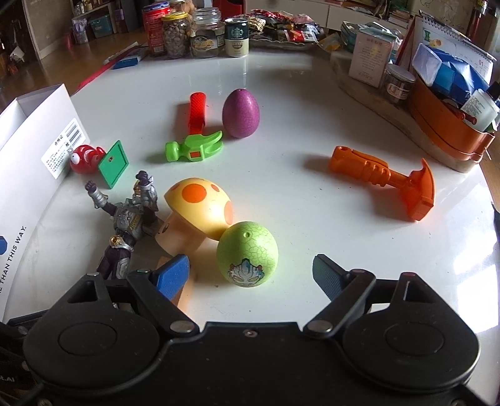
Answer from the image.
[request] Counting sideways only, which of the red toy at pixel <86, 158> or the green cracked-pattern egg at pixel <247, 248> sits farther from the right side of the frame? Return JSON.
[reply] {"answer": "the red toy"}
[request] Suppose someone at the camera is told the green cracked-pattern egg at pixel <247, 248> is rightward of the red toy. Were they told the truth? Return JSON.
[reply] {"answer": "yes"}
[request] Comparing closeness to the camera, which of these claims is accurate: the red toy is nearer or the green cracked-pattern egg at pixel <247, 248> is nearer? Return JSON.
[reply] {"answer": "the green cracked-pattern egg is nearer"}
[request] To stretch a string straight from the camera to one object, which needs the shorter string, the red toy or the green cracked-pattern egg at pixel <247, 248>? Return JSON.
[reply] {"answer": "the green cracked-pattern egg"}
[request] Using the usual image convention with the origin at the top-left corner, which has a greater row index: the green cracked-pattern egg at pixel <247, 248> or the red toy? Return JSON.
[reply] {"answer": "the green cracked-pattern egg"}
